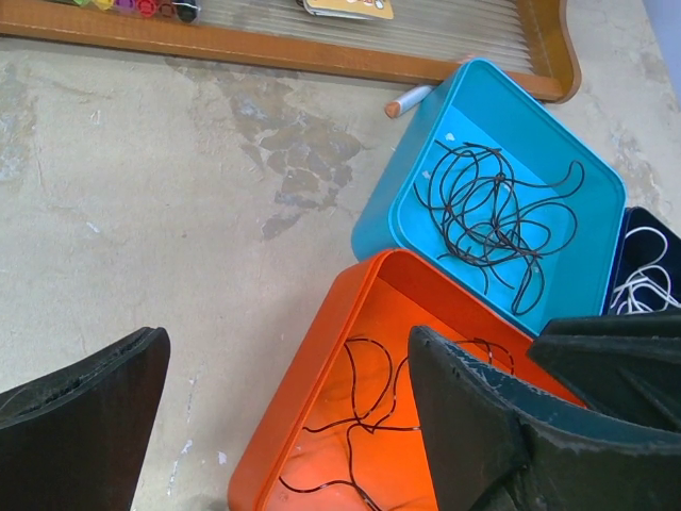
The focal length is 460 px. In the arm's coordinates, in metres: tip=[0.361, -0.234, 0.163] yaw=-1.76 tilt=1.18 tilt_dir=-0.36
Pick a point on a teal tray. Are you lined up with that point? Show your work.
Teal tray: pixel (378, 214)
Going straight down, the gripper lands at: (205, 371)
Gap right in the image ≈ 0.101 m
Gap up in the image ≈ 0.104 m
Image right, in the arm's axes = (cos(yaw), sin(yaw)) = (cos(-1.76), sin(-1.76)) = (-0.188, -0.982)
Image up, in the arm's axes = (-sin(yaw), cos(yaw)) = (0.982, -0.188)
Move = gap right × image right + gap up × image up = 0.101 × (-0.188, -0.982) + 0.104 × (0.982, -0.188) = (0.083, -0.119) m
New position = tip + move = (0.361, -0.234) + (0.083, -0.119) = (0.444, -0.353) m
Length of the move = √(0.083² + (-0.119)²) = 0.145 m
Lined up (within 0.02 m)? 0.145 ≥ 0.02, so no
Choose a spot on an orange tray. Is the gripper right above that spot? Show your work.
Orange tray: pixel (326, 351)
Going straight down, the gripper lands at: (205, 371)
Gap right in the image ≈ 0.058 m
Gap up in the image ≈ 0.009 m
Image right, in the arm's axes = (cos(yaw), sin(yaw)) = (cos(-1.76), sin(-1.76)) = (-0.188, -0.982)
Image up, in the arm's axes = (-sin(yaw), cos(yaw)) = (0.982, -0.188)
Move = gap right × image right + gap up × image up = 0.058 × (-0.188, -0.982) + 0.009 × (0.982, -0.188) = (-0.002, -0.059) m
New position = tip + move = (0.361, -0.234) + (-0.002, -0.059) = (0.359, -0.293) m
Length of the move = √((-0.002)² + (-0.059)²) = 0.059 m
Lined up (within 0.02 m)? 0.059 ≥ 0.02, so no
